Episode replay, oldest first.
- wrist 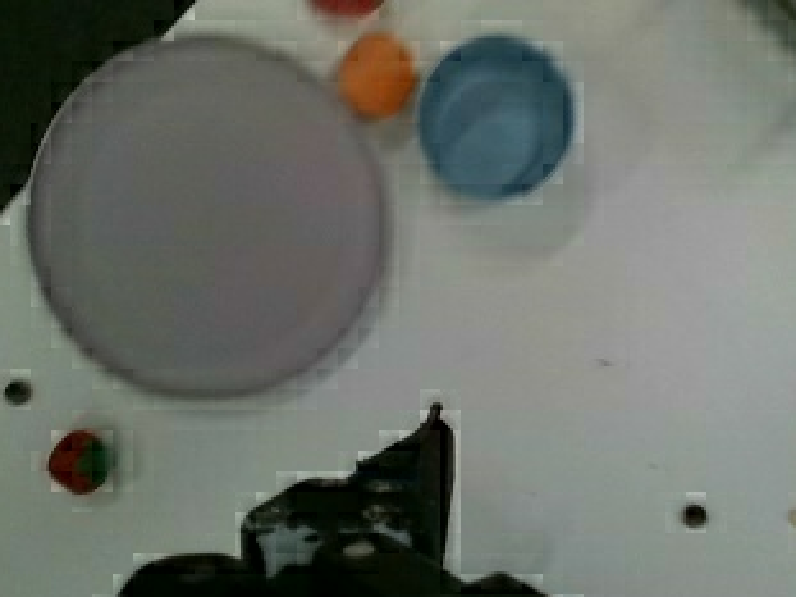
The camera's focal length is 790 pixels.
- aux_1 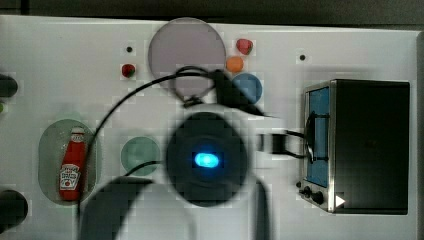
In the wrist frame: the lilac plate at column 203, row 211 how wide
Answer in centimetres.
23.7 cm

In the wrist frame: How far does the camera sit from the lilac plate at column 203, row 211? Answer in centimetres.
53.3 cm

